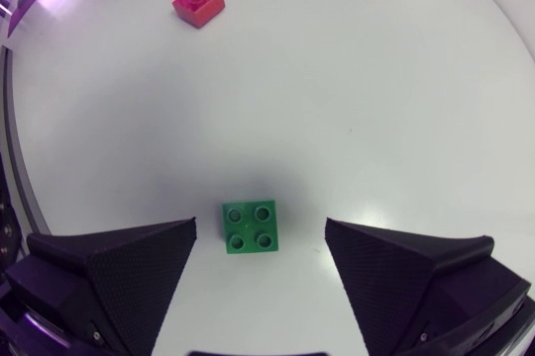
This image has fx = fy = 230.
Query: Judging by the image, how wide do you think the green brick at (251,227) is?
Result: The breadth of the green brick at (251,227) is about 3.2 cm.
Query: I want to know how far the green brick at (251,227) is from the camera.
Result: The camera is separated from the green brick at (251,227) by 13.1 cm.
